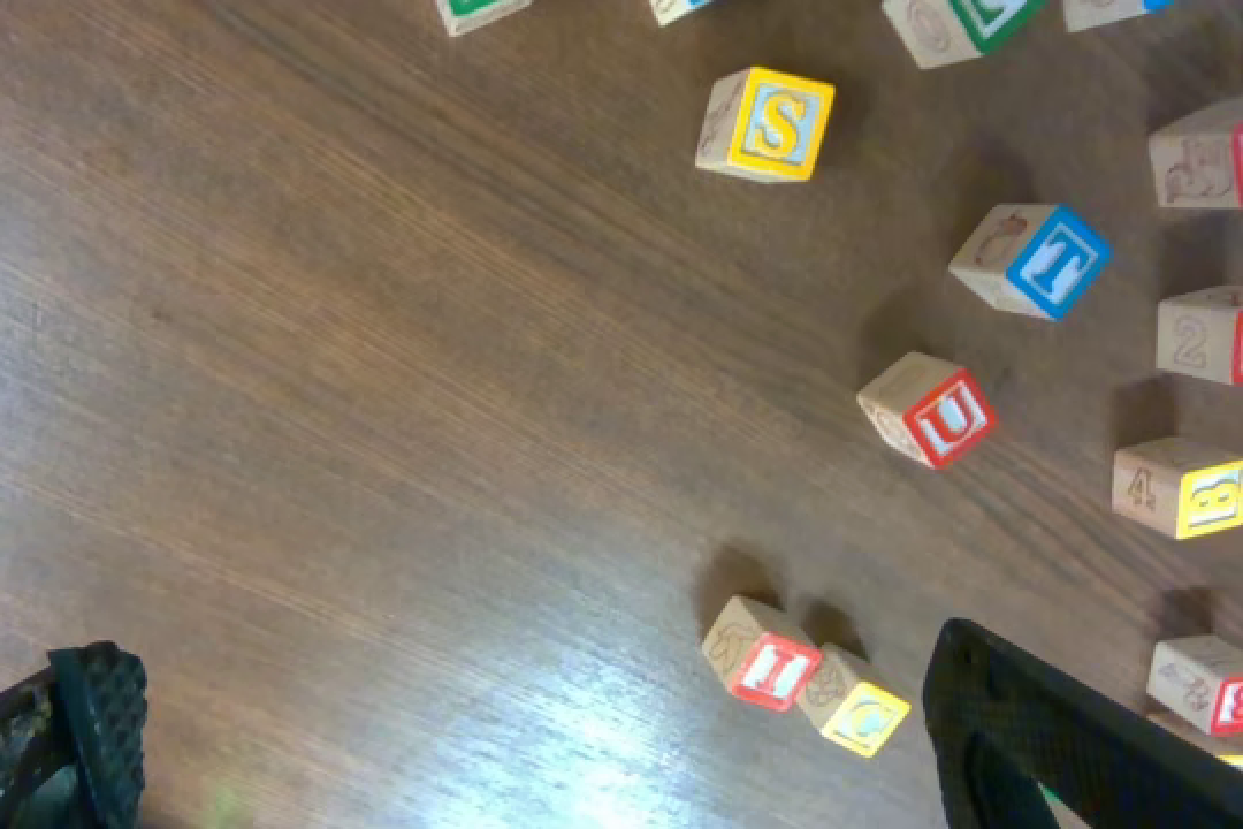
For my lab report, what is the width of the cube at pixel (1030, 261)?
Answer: 43 millimetres
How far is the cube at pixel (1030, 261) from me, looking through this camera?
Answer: 264 millimetres
